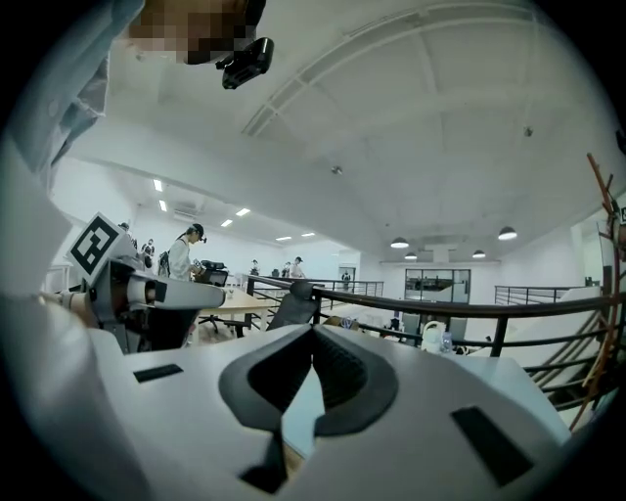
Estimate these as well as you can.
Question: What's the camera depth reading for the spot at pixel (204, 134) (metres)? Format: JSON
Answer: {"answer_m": 1.67}

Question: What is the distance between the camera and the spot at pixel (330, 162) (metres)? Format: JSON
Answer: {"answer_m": 3.14}

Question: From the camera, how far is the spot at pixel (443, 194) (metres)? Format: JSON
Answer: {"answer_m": 3.24}

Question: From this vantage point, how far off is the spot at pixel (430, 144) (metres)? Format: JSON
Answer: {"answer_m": 2.05}

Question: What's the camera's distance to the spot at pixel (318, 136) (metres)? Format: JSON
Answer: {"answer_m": 2.42}

